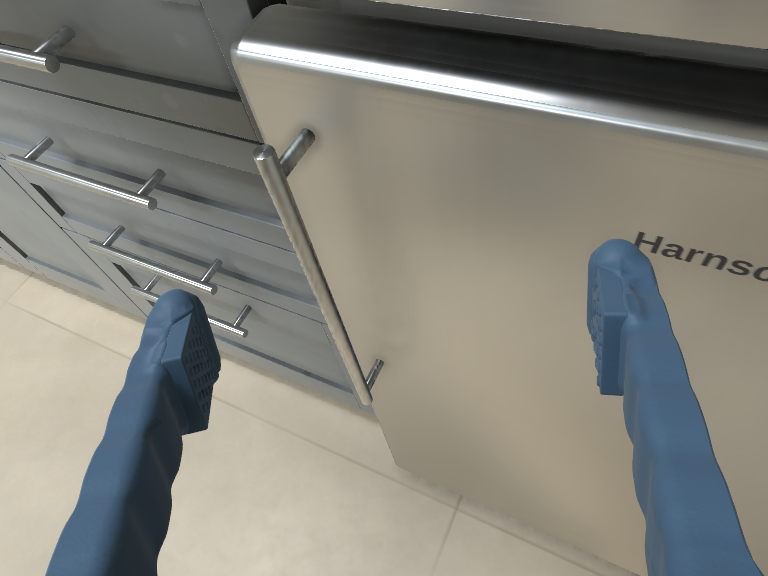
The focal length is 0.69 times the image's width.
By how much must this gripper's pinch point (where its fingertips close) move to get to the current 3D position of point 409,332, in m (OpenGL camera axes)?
(0.019, -0.033, -0.296)

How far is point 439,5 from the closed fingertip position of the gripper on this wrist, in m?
0.126

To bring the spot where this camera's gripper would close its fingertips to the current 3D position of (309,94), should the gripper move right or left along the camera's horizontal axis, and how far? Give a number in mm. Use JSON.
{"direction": "left", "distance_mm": 43}

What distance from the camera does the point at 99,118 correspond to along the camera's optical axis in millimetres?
494

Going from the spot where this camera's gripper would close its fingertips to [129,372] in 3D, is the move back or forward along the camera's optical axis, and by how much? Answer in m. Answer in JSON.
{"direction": "back", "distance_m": 0.035}

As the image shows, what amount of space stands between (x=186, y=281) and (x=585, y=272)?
47.2 cm

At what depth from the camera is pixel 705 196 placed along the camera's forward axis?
230 millimetres

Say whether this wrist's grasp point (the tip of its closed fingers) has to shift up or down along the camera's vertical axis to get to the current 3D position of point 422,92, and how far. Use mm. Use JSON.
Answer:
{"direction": "up", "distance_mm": 99}

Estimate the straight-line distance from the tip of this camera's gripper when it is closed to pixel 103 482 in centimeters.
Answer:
9.7

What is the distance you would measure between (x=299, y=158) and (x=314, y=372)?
2.004ft

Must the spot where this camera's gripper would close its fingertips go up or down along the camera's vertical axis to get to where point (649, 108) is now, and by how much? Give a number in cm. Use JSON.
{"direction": "up", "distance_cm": 7.9}

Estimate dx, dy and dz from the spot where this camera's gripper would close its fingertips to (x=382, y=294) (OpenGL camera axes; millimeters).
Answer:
(-5, 1, -260)

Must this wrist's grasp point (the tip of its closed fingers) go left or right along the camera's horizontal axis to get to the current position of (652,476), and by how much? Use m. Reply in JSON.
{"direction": "right", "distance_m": 0.042}

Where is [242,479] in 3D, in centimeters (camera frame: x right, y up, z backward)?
(-26.7, -36.1, -101.5)

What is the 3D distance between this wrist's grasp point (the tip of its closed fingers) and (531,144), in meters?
0.121

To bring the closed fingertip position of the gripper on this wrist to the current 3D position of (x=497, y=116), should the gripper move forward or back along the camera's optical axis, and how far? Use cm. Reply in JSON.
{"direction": "forward", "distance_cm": 6.8}

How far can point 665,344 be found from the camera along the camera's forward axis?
4.69 inches

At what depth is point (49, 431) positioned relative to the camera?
3.695ft

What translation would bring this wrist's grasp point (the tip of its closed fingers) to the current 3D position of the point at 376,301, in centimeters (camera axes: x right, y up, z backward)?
(-1.0, -0.5, -27.5)

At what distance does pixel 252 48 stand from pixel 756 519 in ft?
1.782
